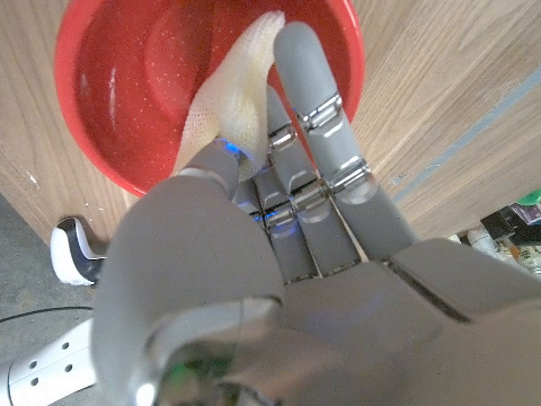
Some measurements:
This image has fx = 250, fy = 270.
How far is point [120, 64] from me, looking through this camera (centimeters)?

13.9 centimeters

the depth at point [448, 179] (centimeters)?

37.1 centimeters

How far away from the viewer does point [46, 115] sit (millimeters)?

166 millimeters

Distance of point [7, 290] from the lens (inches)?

24.9 inches

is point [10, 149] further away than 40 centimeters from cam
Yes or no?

No

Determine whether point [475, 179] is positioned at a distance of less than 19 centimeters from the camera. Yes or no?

No

